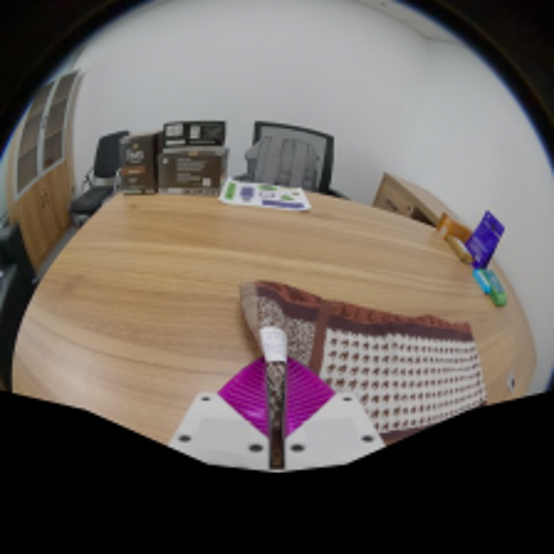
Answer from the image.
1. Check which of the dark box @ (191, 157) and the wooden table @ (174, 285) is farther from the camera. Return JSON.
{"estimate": "dark box"}
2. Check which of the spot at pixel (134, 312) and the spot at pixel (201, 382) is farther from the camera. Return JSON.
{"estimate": "spot at pixel (134, 312)"}
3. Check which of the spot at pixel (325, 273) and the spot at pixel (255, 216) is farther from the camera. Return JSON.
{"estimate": "spot at pixel (255, 216)"}
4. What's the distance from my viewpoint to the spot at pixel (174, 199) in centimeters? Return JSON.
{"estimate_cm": 39.7}
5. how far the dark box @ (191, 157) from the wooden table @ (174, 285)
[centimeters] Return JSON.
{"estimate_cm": 28.3}
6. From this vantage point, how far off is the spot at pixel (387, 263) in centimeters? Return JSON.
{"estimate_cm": 36.0}
